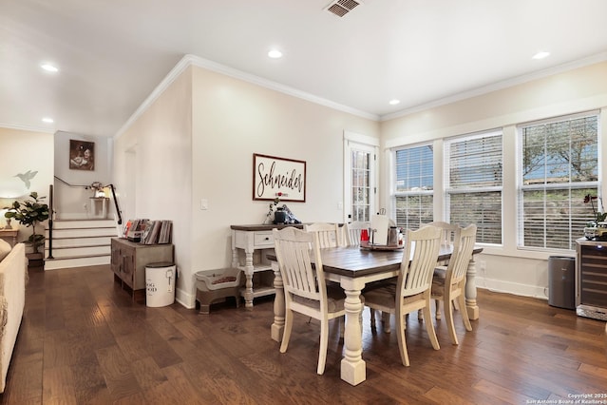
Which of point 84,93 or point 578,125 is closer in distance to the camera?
point 578,125

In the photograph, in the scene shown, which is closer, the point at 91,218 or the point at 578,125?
the point at 578,125

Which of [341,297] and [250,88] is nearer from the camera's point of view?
[341,297]

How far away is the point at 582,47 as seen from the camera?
333 centimetres

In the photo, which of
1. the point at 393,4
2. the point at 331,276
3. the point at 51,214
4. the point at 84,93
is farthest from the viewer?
the point at 51,214

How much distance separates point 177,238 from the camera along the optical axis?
153 inches

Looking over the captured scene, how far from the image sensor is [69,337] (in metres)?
2.70

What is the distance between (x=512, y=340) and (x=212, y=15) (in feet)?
12.5

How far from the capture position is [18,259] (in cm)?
279

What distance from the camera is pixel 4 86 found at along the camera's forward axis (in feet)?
14.0

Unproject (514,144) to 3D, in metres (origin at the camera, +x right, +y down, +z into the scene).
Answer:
(2.77, -0.77, 4.11)

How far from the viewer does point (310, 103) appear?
4724mm

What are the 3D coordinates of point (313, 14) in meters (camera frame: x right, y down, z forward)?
(0.09, -1.65, 2.75)

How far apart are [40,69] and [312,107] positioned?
3.47 meters

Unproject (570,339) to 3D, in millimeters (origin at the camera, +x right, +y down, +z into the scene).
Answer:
(2259, 1162, 2647)

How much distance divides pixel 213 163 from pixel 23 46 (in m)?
2.21

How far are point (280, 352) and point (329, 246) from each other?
1.19 m

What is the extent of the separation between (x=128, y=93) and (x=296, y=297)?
4.14 metres

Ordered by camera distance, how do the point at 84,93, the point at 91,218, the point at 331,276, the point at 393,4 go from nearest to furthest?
the point at 331,276
the point at 393,4
the point at 84,93
the point at 91,218

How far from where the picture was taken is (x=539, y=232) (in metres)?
3.97

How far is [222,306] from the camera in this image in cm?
355

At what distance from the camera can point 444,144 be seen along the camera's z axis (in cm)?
489

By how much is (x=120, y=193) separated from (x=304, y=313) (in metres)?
6.39
